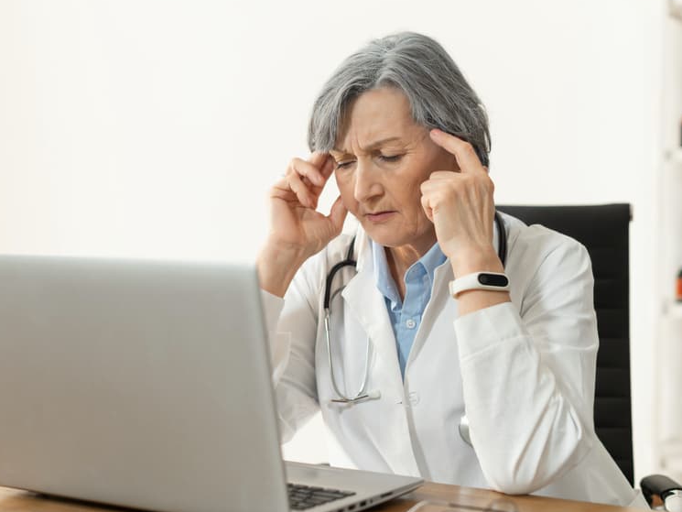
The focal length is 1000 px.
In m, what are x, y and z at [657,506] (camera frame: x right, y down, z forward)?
(0.53, 0.42, 1.69)

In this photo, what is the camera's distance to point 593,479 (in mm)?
1456

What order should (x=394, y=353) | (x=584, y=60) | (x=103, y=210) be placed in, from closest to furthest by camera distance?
(x=394, y=353) < (x=584, y=60) < (x=103, y=210)

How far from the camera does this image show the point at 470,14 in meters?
3.02

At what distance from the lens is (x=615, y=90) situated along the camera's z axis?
2.90m

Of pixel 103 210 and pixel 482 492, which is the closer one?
pixel 482 492

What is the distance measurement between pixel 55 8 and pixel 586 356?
8.79ft

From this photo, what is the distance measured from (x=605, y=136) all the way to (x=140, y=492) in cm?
219

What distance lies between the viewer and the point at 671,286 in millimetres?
2746

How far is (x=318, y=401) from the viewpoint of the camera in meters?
1.72

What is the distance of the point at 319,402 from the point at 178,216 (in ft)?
5.91

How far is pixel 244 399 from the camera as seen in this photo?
95 centimetres

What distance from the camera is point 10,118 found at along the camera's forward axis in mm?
3593

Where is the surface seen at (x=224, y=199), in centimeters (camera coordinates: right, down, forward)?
(-39, -19, 334)

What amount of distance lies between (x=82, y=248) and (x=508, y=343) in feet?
8.14

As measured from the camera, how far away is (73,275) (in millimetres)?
1013

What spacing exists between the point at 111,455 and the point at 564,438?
0.58 meters

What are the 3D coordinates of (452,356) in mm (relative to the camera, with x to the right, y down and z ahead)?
(175, 158, 1582)

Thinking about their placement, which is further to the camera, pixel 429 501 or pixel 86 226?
pixel 86 226

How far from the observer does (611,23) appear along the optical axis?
2897 millimetres

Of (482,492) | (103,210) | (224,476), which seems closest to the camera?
(224,476)

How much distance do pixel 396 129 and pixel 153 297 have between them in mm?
721

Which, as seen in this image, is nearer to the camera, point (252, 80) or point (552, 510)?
point (552, 510)
